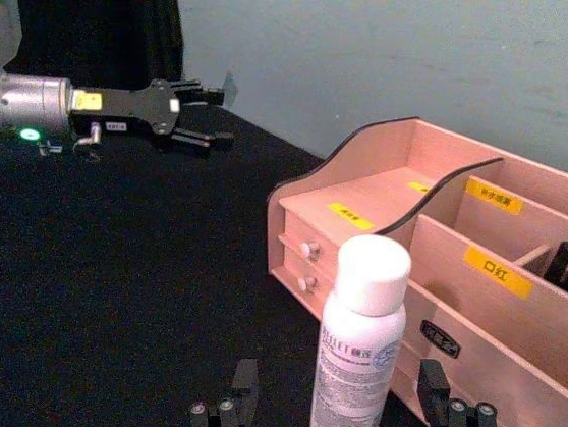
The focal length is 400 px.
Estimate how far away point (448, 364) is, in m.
0.255
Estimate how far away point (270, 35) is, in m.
0.691
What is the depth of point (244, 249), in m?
0.441
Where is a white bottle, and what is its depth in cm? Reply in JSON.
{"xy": [364, 316], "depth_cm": 19.1}
